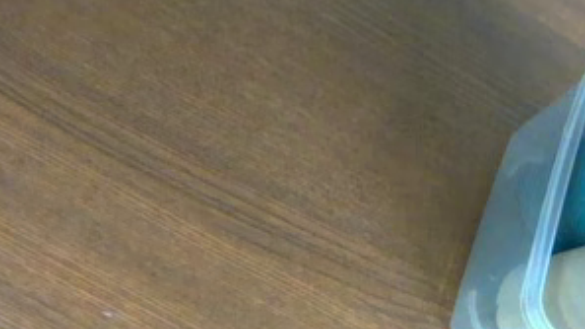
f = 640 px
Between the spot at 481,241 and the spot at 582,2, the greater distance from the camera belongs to the spot at 582,2.
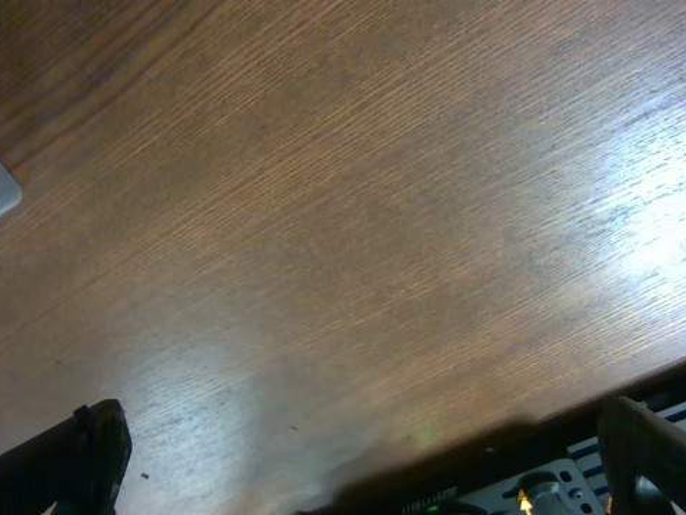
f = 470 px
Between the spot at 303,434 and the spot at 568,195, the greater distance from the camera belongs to the spot at 303,434.
